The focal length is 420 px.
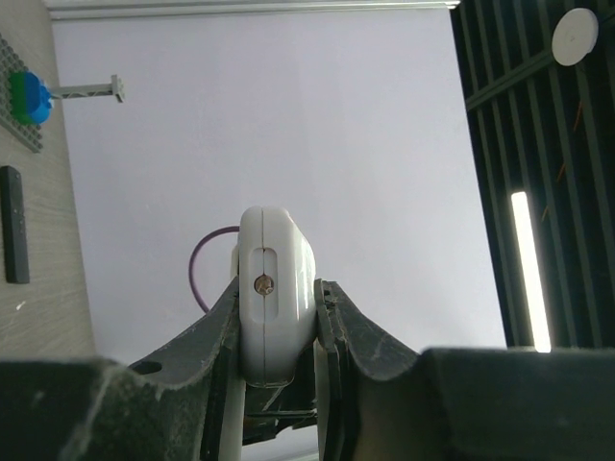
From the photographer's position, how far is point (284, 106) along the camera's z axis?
944 millimetres

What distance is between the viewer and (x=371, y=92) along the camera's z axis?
0.996m

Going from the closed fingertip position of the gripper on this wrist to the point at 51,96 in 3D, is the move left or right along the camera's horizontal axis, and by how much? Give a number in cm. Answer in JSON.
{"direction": "left", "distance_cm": 38.2}

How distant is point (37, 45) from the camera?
71.1 cm

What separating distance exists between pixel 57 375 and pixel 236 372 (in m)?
0.070

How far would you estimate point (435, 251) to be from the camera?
1011 mm

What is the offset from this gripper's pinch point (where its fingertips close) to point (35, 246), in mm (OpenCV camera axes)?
(-385, 4, 432)

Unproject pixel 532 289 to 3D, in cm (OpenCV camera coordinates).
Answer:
(132.4, 34.8, 247.1)

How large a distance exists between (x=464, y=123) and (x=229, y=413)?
43.04 inches

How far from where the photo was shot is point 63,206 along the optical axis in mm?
725

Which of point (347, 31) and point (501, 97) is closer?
point (347, 31)

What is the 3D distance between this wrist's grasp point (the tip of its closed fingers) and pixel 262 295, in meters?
0.046

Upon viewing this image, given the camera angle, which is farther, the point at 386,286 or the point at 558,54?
the point at 558,54

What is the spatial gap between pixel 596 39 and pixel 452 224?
1341 millimetres

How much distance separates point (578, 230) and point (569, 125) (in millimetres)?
517

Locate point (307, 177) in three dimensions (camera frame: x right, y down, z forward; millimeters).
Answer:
(0, -121, 947)

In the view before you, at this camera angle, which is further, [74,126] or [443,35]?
[443,35]

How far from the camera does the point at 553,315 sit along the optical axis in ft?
7.865

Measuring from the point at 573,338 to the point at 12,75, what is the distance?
2598 millimetres

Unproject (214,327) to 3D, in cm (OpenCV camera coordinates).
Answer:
(-2.1, 2.2, 9.4)

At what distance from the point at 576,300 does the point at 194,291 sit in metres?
2.167

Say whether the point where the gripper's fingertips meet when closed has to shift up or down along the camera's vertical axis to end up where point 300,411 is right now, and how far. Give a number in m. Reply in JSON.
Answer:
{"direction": "down", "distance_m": 0.106}

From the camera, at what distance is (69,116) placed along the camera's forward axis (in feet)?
2.727

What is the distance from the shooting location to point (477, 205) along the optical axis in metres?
1.046

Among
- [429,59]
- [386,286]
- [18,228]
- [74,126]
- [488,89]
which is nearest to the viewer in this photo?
[18,228]

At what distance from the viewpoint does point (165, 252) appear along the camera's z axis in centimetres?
86.2

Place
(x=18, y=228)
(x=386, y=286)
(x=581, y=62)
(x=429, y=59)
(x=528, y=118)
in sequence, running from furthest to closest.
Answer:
(x=528, y=118) > (x=581, y=62) > (x=429, y=59) > (x=386, y=286) > (x=18, y=228)
